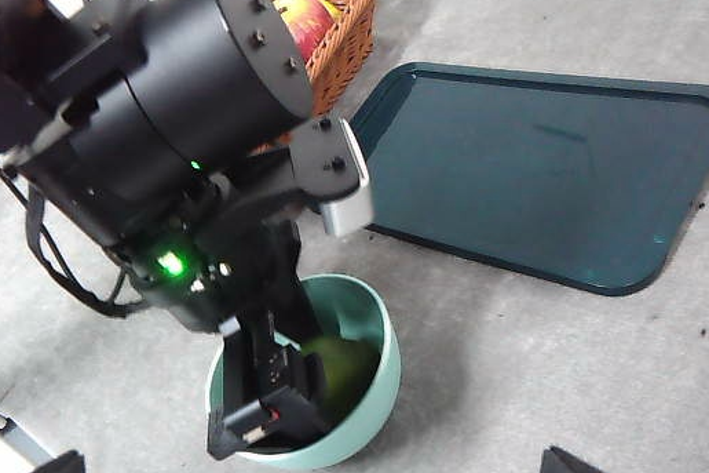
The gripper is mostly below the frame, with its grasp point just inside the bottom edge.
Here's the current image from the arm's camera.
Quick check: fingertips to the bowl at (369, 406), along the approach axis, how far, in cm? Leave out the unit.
16.2
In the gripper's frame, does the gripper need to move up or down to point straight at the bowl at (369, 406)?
down
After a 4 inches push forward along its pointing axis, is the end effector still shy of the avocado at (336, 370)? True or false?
True
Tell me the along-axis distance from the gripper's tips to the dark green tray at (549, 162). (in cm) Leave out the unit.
32.2
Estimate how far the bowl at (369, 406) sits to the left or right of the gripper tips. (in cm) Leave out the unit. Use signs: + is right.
2.7
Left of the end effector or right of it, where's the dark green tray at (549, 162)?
right
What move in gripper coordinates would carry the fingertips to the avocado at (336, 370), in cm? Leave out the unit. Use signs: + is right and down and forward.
1.2, 7.4, 19.7
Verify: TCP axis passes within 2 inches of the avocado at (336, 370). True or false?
False
